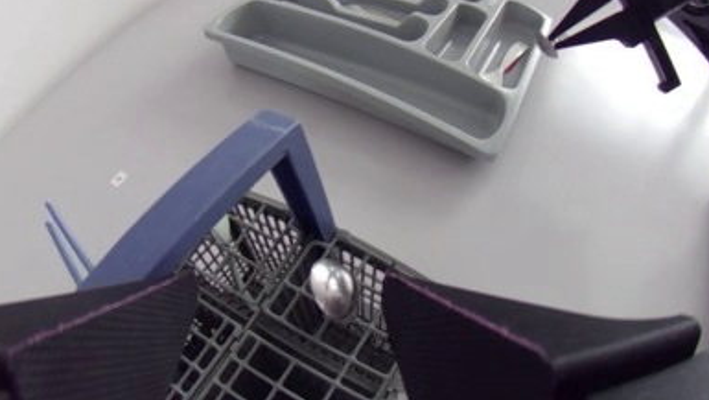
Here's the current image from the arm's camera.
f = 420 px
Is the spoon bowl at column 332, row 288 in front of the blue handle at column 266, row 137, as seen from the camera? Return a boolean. false
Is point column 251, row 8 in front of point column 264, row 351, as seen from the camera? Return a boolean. false
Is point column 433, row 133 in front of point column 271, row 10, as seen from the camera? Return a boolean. true
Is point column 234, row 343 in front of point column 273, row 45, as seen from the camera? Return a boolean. true
